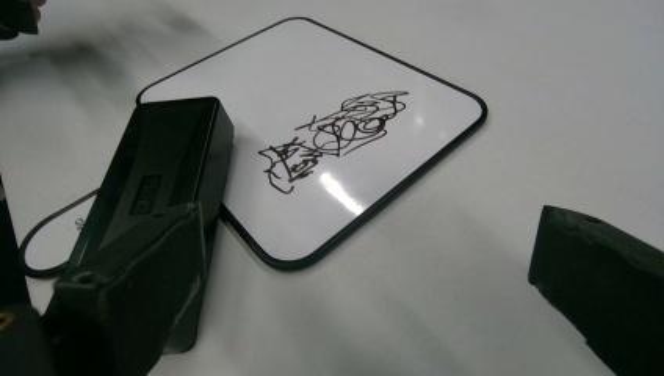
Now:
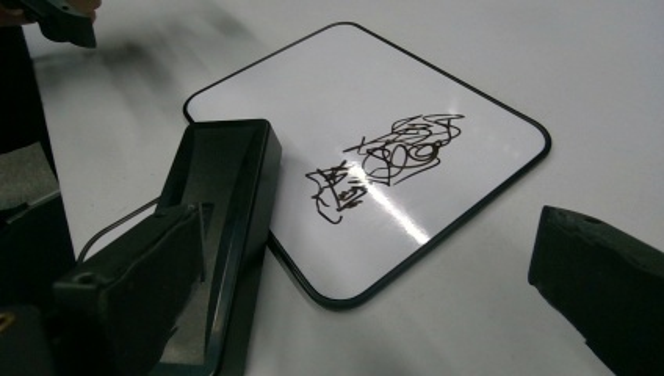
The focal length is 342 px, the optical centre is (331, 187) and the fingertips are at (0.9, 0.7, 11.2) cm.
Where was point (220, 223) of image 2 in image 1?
[167, 192]
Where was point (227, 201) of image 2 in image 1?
[176, 171]
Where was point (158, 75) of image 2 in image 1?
[110, 72]
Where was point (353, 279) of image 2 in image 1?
[303, 241]
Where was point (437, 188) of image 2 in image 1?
[384, 156]
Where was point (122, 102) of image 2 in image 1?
[72, 98]
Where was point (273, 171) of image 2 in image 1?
[225, 149]
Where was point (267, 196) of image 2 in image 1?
[219, 171]
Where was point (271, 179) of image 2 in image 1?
[224, 156]
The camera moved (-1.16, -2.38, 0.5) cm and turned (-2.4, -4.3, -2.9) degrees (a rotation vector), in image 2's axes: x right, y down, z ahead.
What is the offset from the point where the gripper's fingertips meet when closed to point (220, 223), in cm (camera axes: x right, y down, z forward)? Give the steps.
In image 1: (167, 192)
Lens distortion: small
Corrected for the turn = (167, 192) rotated by (2.4, 4.3, 2.9) degrees = (198, 170)
Disparity in y = 170 − 223 = -53 px
Pixels from centre = 170 − 187 = -17 px
Depth = (focal length × move down − pixels from centre × move ahead) ÷ disparity = (342 × (-2.38) − (-17) × 0.5) ÷ (-53) = (-813.96 − (-8.5)) ÷ (-53) = -805.46 ÷ (-53) = 15.2 cm
Right of the camera = (x − centre x) × depth ÷ focal length = (220 − 331) × 15.2 ÷ 342 = -4.9 cm
Down from the camera = (y − centre y) × depth ÷ focal length = (223 − 187) × 15.2 ÷ 342 = 1.6 cm
From the fingertips = (right, down, depth) − fingertips = (-4.9, 1.6, 15.2) − (0.9, 0.7, 11.2) = (-5.8, 0.9, 4.0) cm
Between the fingers? no
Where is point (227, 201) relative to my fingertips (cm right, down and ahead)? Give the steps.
In image 1: (176, 171)
Lens distortion: small
Corrected for the turn = (176, 171) rotated by (2.4, 4.3, 2.9) degrees = (207, 150)
Disparity in y = 150 − 201 = -51 px
Pixels from centre = 150 − 187 = -37 px
Depth = (focal length × move down − pixels from centre × move ahead) ÷ disparity = (342 × (-2.38) − (-37) × 0.5) ÷ (-51) = (-813.96 − (-18.5)) ÷ (-51) = -795.46 ÷ (-51) = 15.6 cm
Right of the camera = (x − centre x) × depth ÷ focal length = (227 − 331) × 15.6 ÷ 342 = -4.7 cm
Down from the camera = (y − centre y) × depth ÷ focal length = (201 − 187) × 15.6 ÷ 342 = 0.6 cm
From the fingertips = (right, down, depth) − fingertips = (-4.7, 0.6, 15.6) − (0.9, 0.7, 11.2) = (-5.6, -0.1, 4.4) cm
Between the fingers? no
